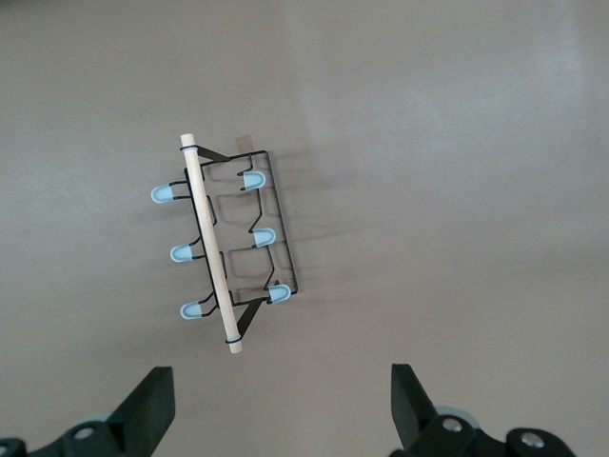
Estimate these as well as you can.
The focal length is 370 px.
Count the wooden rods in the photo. One rod
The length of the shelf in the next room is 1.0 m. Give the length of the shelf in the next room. The shelf in the next room is 1.0 m long.
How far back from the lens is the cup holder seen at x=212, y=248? That's 410 millimeters.
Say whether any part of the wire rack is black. Yes, it is
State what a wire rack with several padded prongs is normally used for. It is normally used for holding or hanging items such as cups.
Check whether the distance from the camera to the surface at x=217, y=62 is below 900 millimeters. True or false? true
